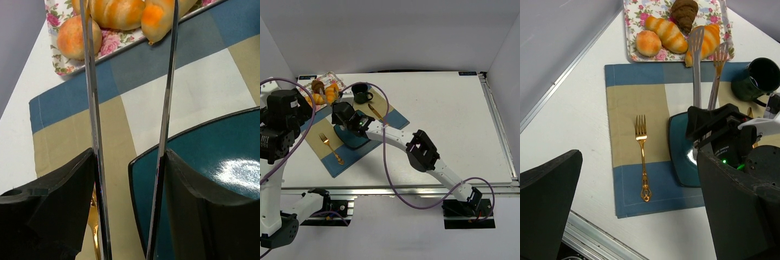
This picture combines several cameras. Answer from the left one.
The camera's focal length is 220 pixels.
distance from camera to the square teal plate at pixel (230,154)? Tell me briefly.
I'd say 0.207m.
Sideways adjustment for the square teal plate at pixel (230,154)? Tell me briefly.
About 0.092m to the right, I think.
